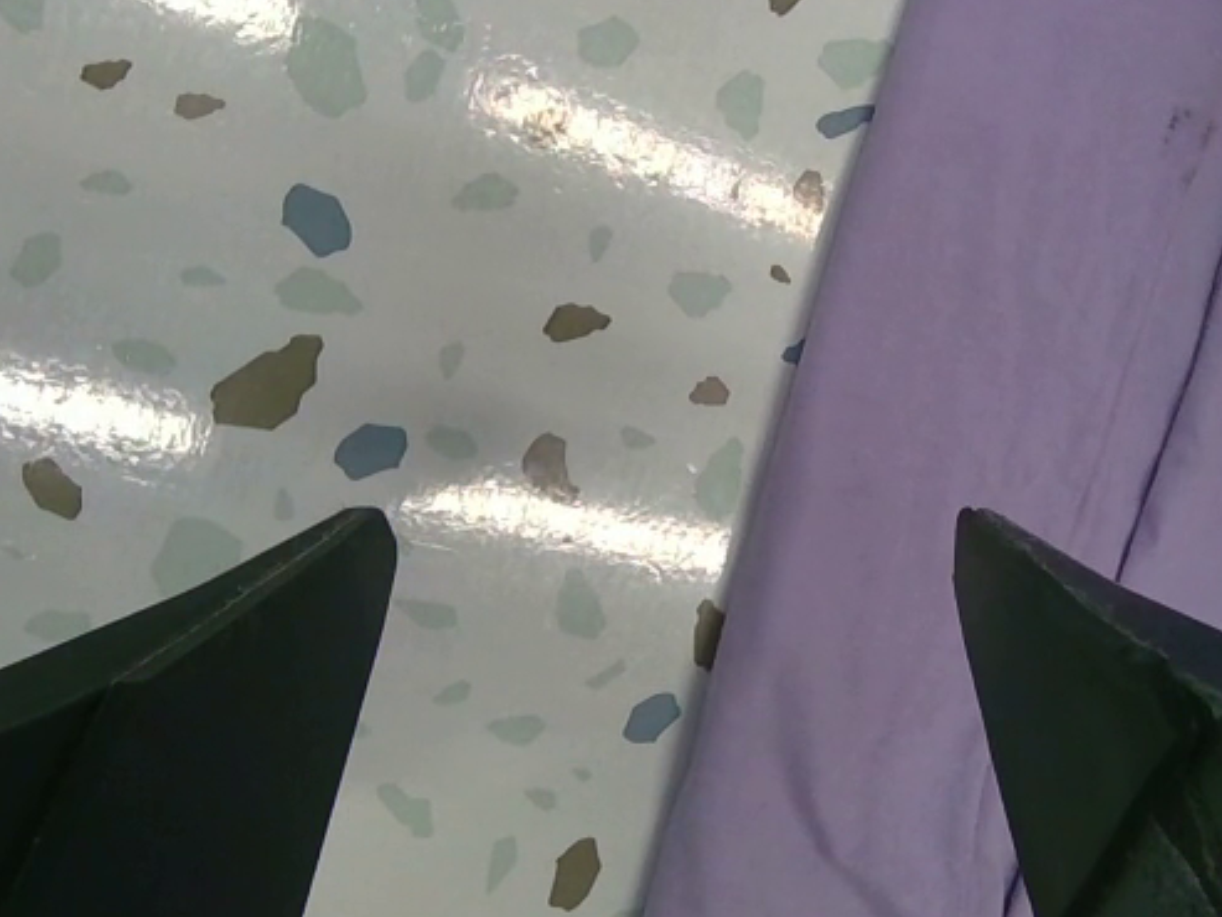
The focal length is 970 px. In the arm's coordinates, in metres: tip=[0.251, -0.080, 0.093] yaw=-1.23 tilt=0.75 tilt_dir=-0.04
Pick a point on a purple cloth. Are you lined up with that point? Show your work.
Purple cloth: at (1156, 301)
Going straight down, the gripper lands at: (564, 420)
Gap right in the picture ≈ 0.174 m
Gap up in the picture ≈ 0.024 m
Picture right, in the arm's axes = (cos(yaw), sin(yaw)) = (cos(-1.23), sin(-1.23)) = (0.334, -0.942)
Picture up, in the arm's axes = (-sin(yaw), cos(yaw)) = (0.942, 0.334)
Move = gap right * picture right + gap up * picture up = 0.174 * (0.334, -0.942) + 0.024 * (0.942, 0.334) = (0.081, -0.156) m
New position = tip + move = (0.251, -0.080) + (0.081, -0.156) = (0.332, -0.236) m
Length of the move = sqrt(0.081^2 + (-0.156)^2) = 0.176 m
Lined up (within 0.02 m)? 0.176 >= 0.02, so no
